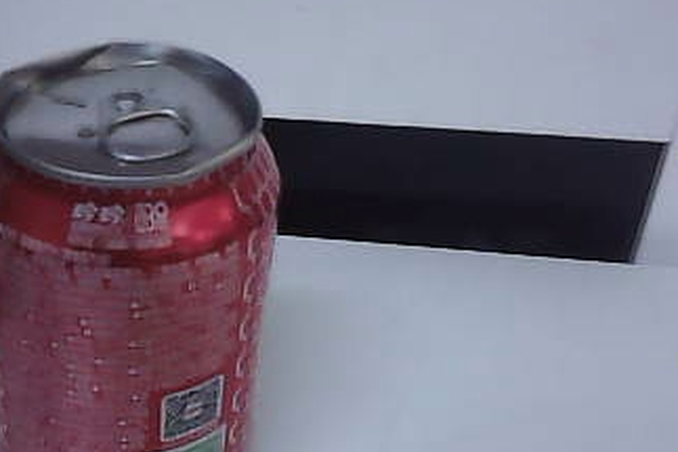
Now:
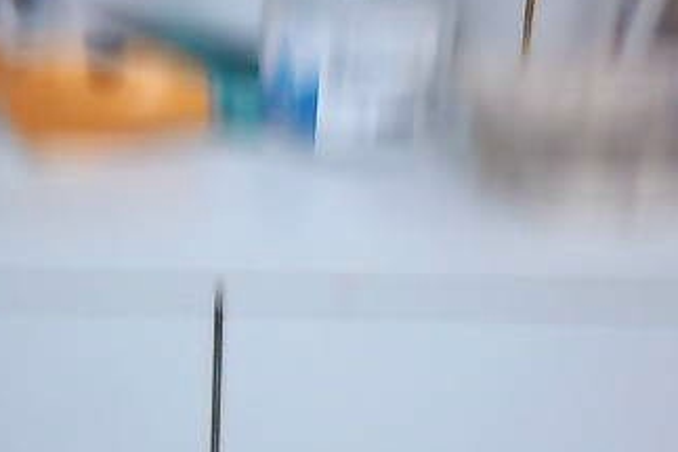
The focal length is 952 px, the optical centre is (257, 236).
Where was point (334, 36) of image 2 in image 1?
out of view
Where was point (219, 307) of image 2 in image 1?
out of view
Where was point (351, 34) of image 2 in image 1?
out of view
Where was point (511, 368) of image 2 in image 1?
out of view
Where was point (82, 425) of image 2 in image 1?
out of view
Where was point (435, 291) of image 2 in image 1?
out of view
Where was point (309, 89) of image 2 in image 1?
out of view
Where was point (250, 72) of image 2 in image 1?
out of view
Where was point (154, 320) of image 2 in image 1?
out of view
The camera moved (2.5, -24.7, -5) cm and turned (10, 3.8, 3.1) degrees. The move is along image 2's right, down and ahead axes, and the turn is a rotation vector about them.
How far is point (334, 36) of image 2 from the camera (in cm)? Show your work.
Match in image 1: out of view, so can't triangulate
Estimated depth ≈ 38.5 cm
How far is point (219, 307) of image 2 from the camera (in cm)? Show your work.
Match in image 1: out of view, so can't triangulate
Estimated depth ≈ 31.7 cm
